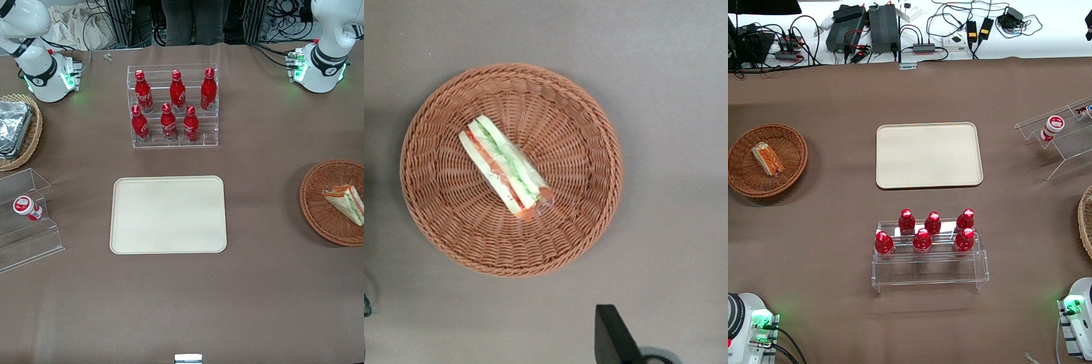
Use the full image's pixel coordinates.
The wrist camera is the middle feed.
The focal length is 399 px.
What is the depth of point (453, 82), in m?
0.49
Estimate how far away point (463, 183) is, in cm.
57.1
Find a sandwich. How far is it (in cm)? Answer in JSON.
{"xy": [501, 166], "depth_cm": 47.8}
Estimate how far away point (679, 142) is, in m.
0.56
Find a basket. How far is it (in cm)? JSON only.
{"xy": [439, 224], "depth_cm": 56.3}
